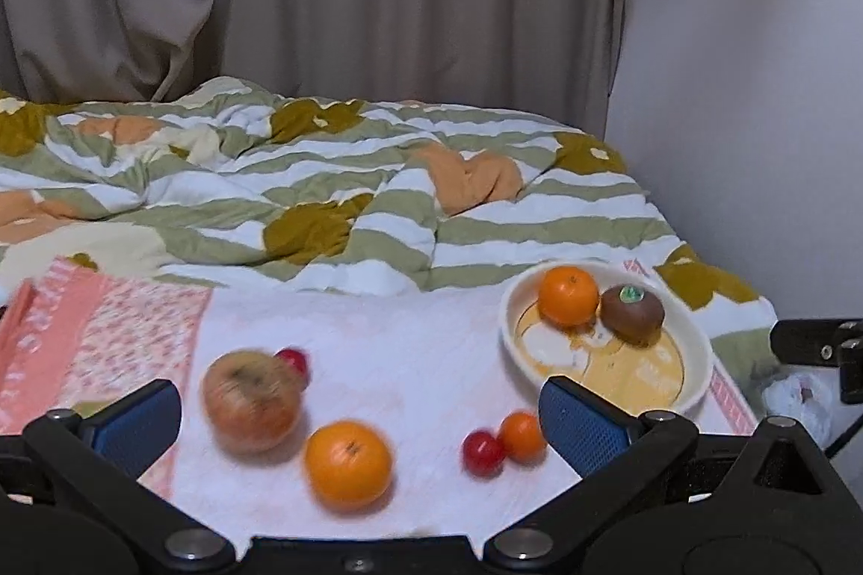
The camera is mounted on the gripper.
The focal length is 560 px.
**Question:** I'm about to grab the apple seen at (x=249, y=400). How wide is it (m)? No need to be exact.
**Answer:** I'd estimate 0.07 m.

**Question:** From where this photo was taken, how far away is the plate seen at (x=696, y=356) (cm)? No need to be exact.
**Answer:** Looks like 43 cm.

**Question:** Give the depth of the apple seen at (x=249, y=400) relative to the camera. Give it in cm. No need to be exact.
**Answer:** The depth is 34 cm.

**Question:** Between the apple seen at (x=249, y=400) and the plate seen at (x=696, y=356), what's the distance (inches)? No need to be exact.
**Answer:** That's roughly 15 in.

